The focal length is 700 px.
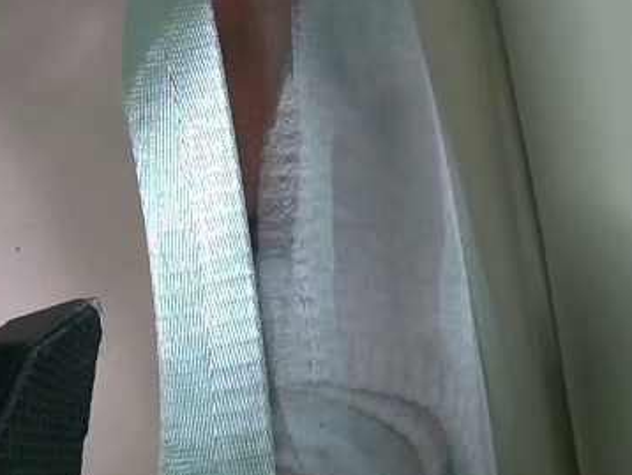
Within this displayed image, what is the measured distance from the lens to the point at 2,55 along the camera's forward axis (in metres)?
0.200

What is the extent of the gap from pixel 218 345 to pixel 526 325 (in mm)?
65

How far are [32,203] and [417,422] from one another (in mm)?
124

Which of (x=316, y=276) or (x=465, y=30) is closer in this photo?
(x=465, y=30)

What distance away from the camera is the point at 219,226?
12.1 centimetres

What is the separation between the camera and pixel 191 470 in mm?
117

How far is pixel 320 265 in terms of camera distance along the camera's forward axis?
13.4 cm

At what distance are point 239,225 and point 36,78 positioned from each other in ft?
0.383

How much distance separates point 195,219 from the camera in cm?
12.1

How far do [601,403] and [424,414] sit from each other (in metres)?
0.067

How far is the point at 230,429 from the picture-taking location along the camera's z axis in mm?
119

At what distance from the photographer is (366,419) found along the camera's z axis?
129 mm

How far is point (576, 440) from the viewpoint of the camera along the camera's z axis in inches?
2.54

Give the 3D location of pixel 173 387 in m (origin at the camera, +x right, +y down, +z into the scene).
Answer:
(-0.024, 0.026, 0.118)

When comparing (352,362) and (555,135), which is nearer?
(555,135)

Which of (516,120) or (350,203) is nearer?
(516,120)

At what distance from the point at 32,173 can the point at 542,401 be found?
0.166 m

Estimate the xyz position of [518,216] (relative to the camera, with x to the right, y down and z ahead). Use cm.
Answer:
(1.9, -0.2, 6.6)

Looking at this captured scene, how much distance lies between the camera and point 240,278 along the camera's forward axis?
0.122 m

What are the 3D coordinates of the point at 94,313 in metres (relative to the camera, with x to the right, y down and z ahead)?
(-0.032, 0.011, 0.097)
